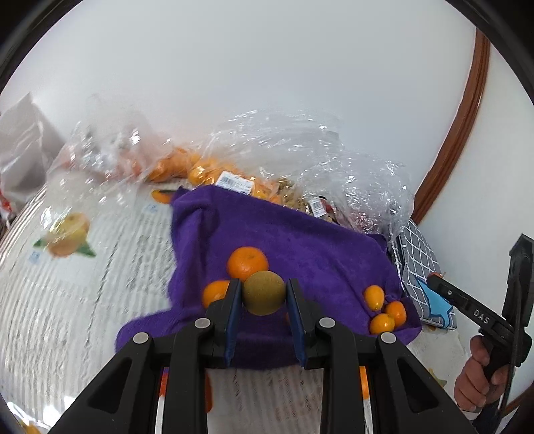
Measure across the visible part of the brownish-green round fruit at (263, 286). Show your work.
Physical size ≈ 2.6 cm
Opposite edges: (263, 270), (265, 315)
Size in the image = √((265 − 263)² + (315 − 270)²) = 45 px
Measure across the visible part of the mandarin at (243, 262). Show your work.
Physical size ≈ 4.2 cm
Opposite edges: (227, 271), (263, 253)
Size in the image = √((263 − 227)² + (271 − 253)²) = 40 px
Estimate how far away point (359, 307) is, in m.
0.251
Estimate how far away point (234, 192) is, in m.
0.284
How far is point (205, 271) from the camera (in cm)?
20.1
